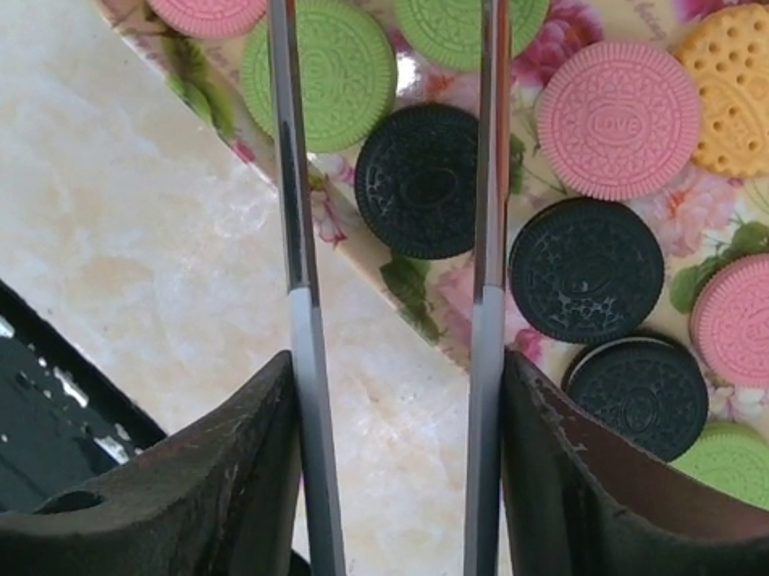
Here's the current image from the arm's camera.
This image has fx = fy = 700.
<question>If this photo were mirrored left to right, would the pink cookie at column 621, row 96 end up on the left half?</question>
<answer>Yes</answer>
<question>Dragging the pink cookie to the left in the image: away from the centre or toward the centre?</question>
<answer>Toward the centre</answer>
